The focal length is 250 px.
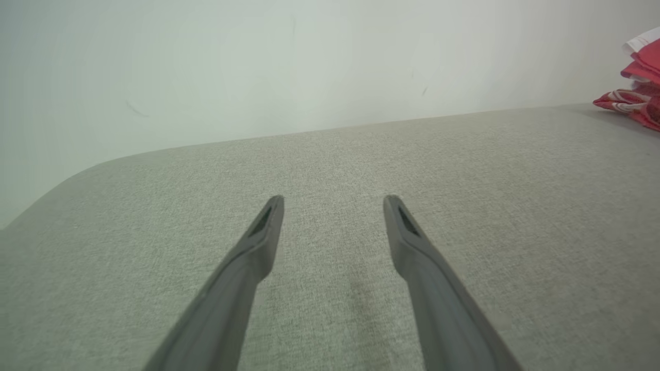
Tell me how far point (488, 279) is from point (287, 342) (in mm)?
113

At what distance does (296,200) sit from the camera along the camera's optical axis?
0.202 m

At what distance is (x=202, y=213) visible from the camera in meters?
0.199

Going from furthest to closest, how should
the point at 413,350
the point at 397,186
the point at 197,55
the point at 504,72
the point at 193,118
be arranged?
the point at 504,72 > the point at 193,118 > the point at 197,55 > the point at 397,186 > the point at 413,350

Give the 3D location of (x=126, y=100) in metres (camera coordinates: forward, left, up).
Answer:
(0.414, 0.341, 0.131)

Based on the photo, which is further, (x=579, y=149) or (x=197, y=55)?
(x=197, y=55)

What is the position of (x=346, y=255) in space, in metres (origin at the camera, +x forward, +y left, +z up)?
(0.156, -0.012, -0.048)

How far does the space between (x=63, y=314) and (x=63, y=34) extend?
0.442m

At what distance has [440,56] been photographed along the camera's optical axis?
46.7 cm

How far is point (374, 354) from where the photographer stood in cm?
11.3

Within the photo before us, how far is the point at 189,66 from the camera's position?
0.406m

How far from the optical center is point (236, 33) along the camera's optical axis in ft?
1.292

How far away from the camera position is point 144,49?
38.3cm

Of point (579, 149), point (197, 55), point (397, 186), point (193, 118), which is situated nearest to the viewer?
point (397, 186)

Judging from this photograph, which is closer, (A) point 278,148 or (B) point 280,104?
(A) point 278,148

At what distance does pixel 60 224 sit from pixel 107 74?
0.988 ft

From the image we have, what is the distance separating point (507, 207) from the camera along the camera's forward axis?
0.596ft

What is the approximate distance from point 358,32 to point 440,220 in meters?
0.372

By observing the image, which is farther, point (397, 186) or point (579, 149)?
point (579, 149)

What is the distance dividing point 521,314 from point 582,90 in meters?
0.711

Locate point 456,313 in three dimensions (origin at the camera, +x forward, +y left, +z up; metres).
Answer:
(0.056, -0.029, -0.031)

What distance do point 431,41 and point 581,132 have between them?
0.278 meters

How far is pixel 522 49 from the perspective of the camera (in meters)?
0.485
